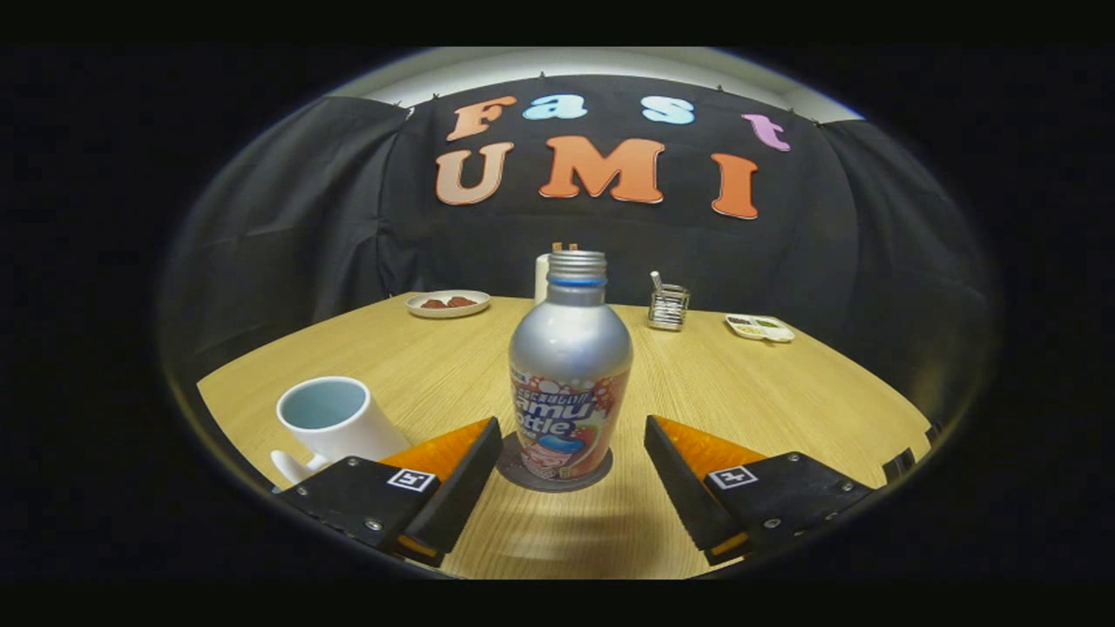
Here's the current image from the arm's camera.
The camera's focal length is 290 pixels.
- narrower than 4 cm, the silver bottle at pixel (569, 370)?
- nope
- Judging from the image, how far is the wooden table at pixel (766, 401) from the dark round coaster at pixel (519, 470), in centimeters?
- 31.8 cm
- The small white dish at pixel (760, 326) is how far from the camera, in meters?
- 0.550 m
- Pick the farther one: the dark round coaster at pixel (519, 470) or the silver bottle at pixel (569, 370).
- the dark round coaster
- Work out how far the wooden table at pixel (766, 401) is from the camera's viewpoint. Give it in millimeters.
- 296 mm
